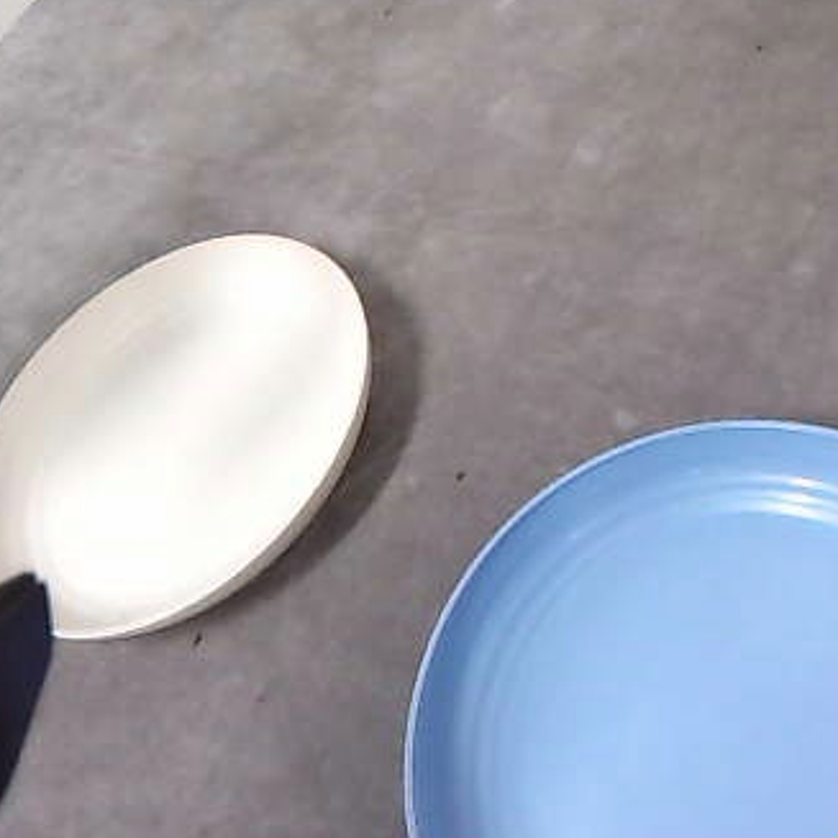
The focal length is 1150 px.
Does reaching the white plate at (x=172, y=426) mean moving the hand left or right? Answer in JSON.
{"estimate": "left"}
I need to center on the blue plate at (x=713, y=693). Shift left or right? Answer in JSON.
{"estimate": "right"}
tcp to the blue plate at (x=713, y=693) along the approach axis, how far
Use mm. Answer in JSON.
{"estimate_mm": 189}
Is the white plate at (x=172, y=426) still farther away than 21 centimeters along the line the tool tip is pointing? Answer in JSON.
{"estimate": true}
